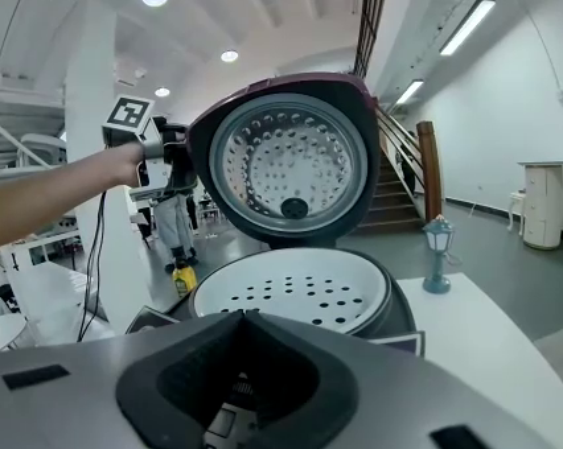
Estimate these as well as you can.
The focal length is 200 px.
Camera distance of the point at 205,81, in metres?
6.21 m
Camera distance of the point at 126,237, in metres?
0.99 m
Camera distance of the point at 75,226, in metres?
0.89 m
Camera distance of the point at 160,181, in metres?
0.25 m
